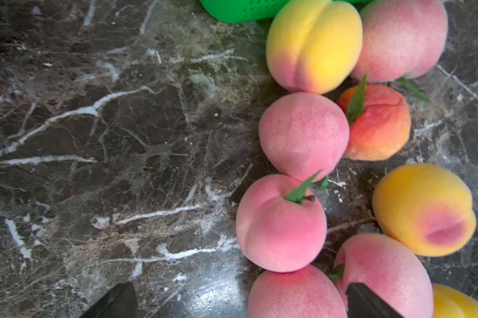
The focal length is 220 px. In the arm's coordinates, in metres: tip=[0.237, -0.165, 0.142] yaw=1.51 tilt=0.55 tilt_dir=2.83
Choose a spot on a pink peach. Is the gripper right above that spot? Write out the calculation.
Pink peach: pixel (297, 316)
Spot straight below the gripper: (220, 229)
Error right in the picture ≈ 0.053 m
Error up in the picture ≈ -0.050 m
Picture right, in the arm's axes = (cos(yaw), sin(yaw)) = (cos(1.51), sin(1.51)) = (0.061, 0.998)
Picture up, in the arm's axes = (-sin(yaw), cos(yaw)) = (-0.998, 0.061)
Move = error right · picture right + error up · picture up = 0.053 · (0.061, 0.998) + (-0.050) · (-0.998, 0.061) = (0.053, 0.050) m
Goal = tip + move = (0.237, -0.165) + (0.053, 0.050) = (0.290, -0.115) m
Length of the move = √(0.053² + 0.050²) = 0.073 m
Lined up (within 0.02 m)? 0.073 ≥ 0.02, so no
